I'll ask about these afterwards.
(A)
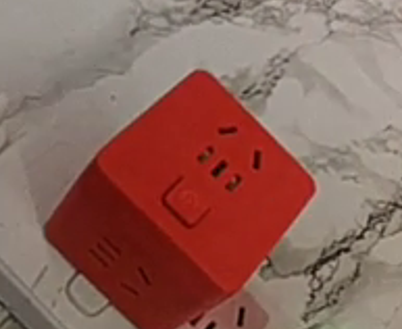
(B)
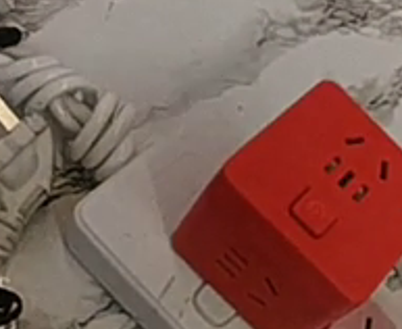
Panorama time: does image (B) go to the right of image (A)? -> no
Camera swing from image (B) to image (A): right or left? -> right
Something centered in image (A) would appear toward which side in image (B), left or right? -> right
